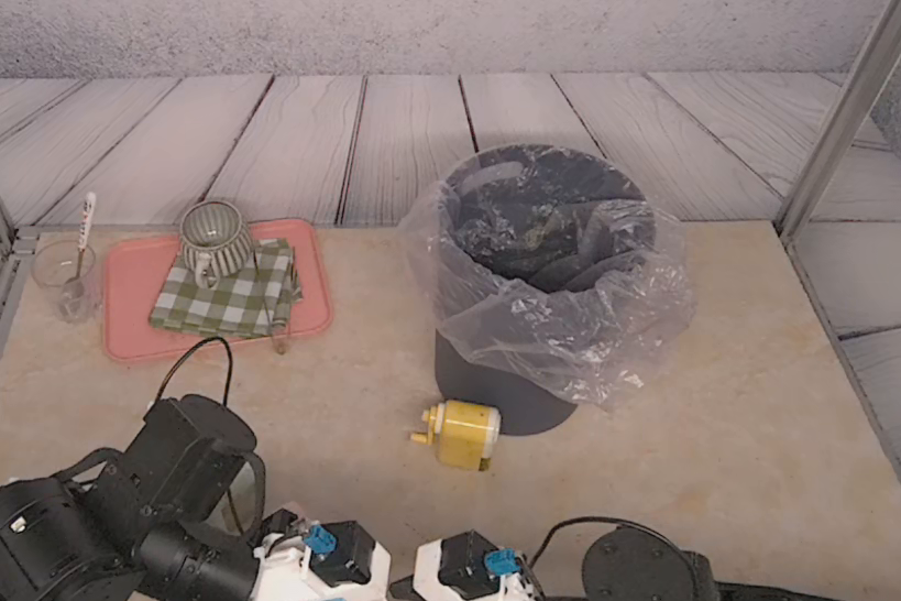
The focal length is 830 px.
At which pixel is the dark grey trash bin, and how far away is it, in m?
(541, 250), 0.974 m
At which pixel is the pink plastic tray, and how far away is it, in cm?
(136, 266), 118.8 cm
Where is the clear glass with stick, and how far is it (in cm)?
(68, 265), 112.6 cm
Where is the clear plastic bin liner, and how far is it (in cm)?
(548, 257), 99.1 cm
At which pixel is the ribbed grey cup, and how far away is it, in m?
(217, 247), 1.112 m
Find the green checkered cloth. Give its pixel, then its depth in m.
(261, 298), 1.132 m
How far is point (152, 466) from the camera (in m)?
0.490
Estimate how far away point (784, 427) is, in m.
1.022
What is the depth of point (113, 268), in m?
1.192
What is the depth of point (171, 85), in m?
1.090
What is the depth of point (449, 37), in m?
1.047
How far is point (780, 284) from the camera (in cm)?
118.7
